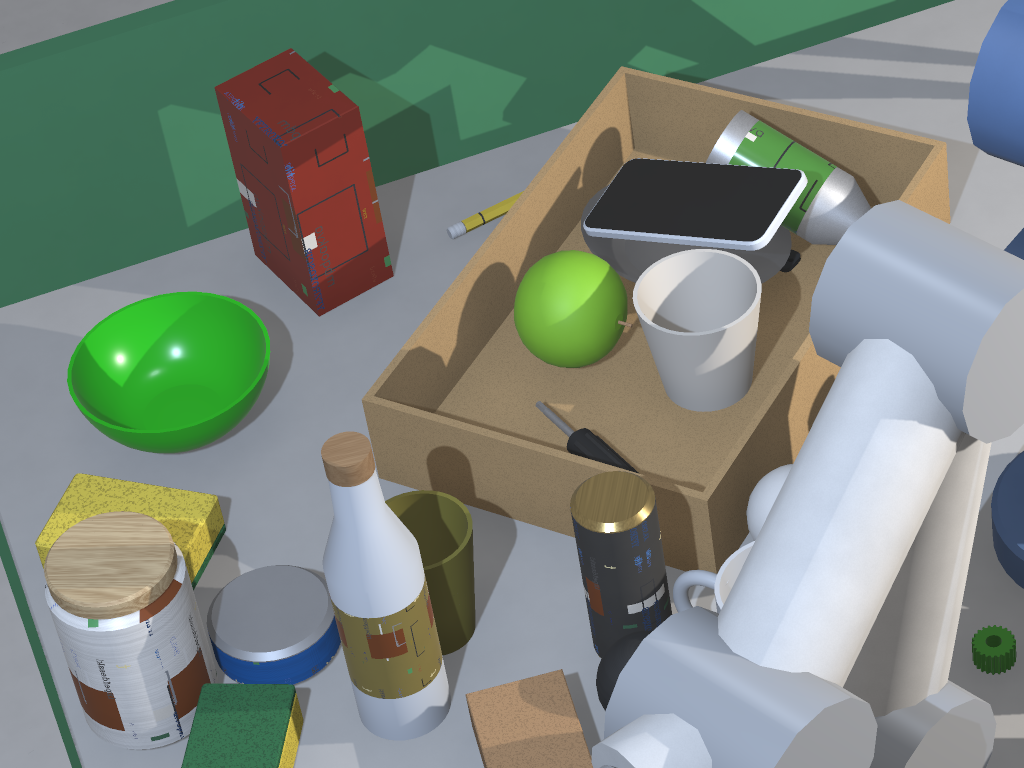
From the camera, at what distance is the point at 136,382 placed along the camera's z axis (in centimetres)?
239.5

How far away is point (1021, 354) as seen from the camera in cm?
178.7

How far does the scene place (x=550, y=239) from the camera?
2.436 meters

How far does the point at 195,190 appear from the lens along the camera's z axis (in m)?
2.570

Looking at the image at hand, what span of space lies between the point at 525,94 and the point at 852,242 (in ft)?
2.762

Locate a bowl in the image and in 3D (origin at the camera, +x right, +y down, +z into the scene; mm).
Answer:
(171, 371), at (-244, -9, 2403)

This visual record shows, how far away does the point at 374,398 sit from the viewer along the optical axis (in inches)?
88.79

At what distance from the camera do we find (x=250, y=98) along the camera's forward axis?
2.371 meters

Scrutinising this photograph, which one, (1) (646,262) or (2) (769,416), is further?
(1) (646,262)

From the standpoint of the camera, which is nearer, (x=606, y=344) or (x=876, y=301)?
(x=876, y=301)

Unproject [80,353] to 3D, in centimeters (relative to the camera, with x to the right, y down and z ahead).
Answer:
(-30.4, -2.1, 236.4)

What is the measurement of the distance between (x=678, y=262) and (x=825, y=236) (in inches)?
5.30

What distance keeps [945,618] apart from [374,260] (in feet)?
2.253

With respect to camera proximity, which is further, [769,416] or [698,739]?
[769,416]

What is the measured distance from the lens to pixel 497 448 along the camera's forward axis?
7.275ft

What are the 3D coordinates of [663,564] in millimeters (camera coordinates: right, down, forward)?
(95, 113, 2109)

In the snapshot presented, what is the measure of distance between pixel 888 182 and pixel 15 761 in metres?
1.365

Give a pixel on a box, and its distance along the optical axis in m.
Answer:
(305, 180), 2.357 m

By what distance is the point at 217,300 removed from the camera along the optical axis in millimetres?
2385
